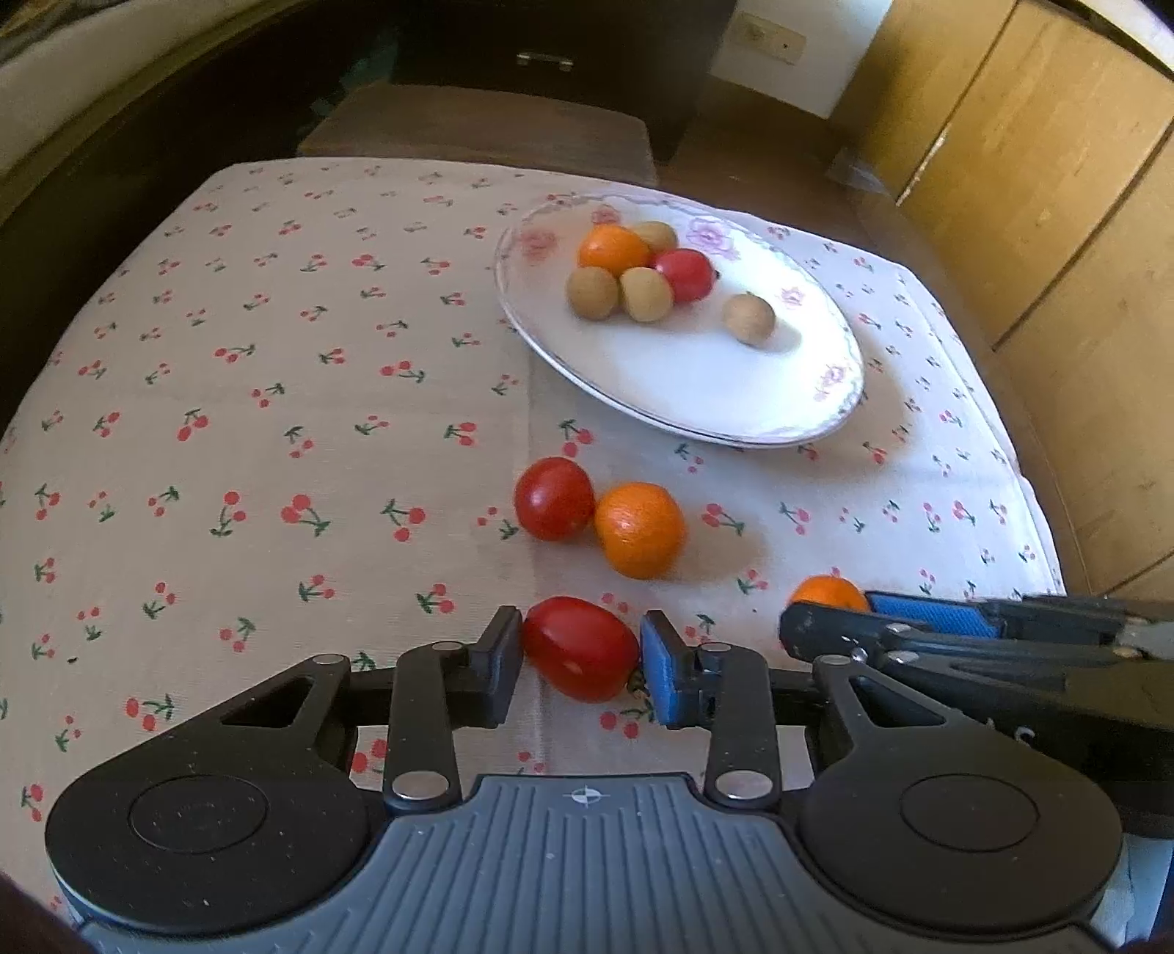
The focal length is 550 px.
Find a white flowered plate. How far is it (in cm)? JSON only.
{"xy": [705, 382], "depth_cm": 25.0}
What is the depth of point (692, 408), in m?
0.240
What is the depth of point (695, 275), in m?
0.259
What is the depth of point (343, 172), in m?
0.299
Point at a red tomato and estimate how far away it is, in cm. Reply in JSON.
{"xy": [580, 648], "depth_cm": 14.3}
